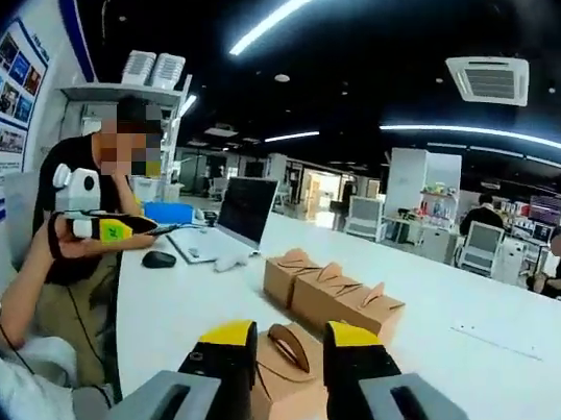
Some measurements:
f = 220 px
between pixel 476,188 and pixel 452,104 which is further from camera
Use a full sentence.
Depth comparison of pixel 476,188 and pixel 452,104: the farther is pixel 476,188.

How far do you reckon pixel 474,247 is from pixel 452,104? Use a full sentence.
The 3D distance between pixel 474,247 and pixel 452,104 comes to 7.3 ft.

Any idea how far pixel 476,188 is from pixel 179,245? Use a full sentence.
Measured point to point, pixel 476,188 and pixel 179,245 are 20.7 ft apart.

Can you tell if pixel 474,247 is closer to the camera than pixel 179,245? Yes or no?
no

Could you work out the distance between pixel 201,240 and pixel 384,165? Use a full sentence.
Pixel 201,240 and pixel 384,165 are 18.4 ft apart.

